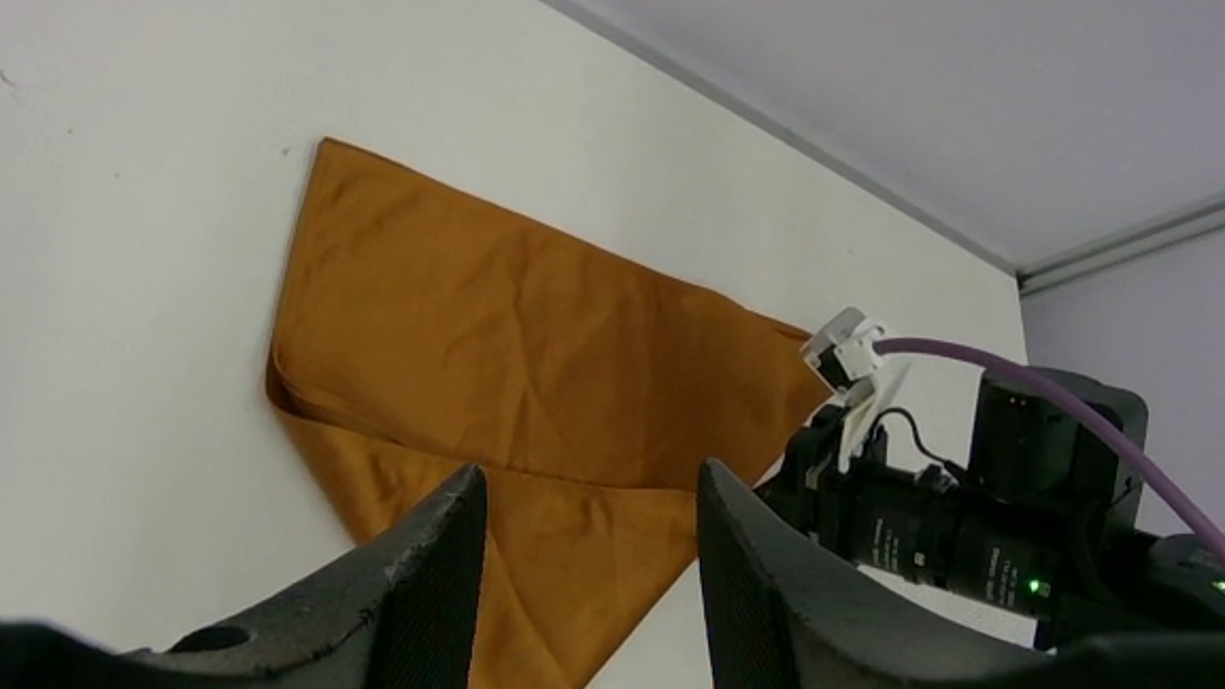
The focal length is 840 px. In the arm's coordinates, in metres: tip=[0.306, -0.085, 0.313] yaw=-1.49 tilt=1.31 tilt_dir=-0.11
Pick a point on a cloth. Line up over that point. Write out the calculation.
Cloth: pixel (449, 330)
Where the gripper would land: (214, 604)
Error right in the image: about 0.106 m
Error up in the image: about 0.162 m
Image right, in the arm's axes = (cos(yaw), sin(yaw)) = (cos(-1.49), sin(-1.49)) = (0.081, -0.997)
Image up, in the arm's axes = (-sin(yaw), cos(yaw)) = (0.997, 0.081)
Move = error right * image right + error up * image up = 0.106 * (0.081, -0.997) + 0.162 * (0.997, 0.081) = (0.170, -0.093) m
New position = tip + move = (0.306, -0.085) + (0.170, -0.093) = (0.476, -0.178) m
Distance to move = sqrt(0.170^2 + (-0.093)^2) = 0.194 m
Lined up before moving (within 0.02 m)? 0.194 >= 0.02, so no
